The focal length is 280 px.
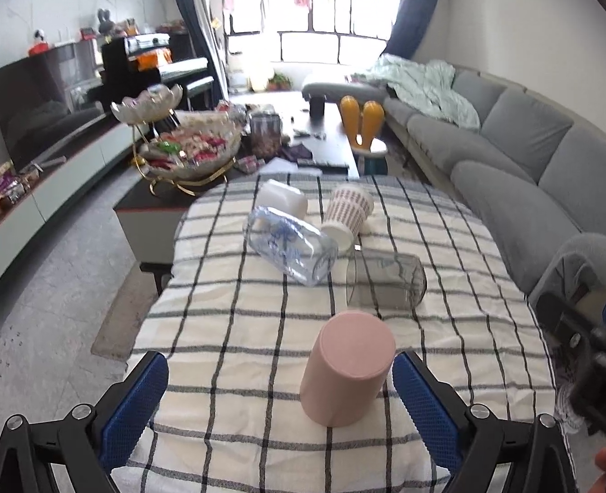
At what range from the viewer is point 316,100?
134.6cm

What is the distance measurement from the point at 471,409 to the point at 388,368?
0.118 meters

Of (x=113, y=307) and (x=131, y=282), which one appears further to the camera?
(x=131, y=282)

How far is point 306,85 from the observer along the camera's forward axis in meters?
2.308

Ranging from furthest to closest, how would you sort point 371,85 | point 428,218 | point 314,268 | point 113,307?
point 371,85
point 113,307
point 428,218
point 314,268

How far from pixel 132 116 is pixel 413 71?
99.16 inches

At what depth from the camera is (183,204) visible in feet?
2.189

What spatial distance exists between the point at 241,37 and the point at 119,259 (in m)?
4.378

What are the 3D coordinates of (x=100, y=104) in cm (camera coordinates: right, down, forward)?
(-176.1, -134.8, 177.3)

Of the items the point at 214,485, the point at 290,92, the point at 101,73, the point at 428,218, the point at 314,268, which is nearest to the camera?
the point at 214,485

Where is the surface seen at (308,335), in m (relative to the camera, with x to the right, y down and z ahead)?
(0.007, 0.102, 0.309)

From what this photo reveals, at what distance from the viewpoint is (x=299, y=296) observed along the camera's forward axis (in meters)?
0.352

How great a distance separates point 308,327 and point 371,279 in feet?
0.311

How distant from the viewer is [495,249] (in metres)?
0.453

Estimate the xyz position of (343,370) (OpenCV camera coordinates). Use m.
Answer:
(0.028, 0.081, 0.171)

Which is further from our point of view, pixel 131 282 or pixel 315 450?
pixel 131 282

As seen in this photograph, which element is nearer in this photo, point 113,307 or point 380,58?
point 113,307

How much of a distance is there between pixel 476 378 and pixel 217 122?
2.973ft

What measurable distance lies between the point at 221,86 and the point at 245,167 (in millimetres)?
2778

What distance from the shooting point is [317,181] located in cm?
57.7

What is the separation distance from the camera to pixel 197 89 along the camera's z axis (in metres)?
2.387

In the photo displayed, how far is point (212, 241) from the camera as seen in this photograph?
16.65 inches

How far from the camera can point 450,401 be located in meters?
0.069
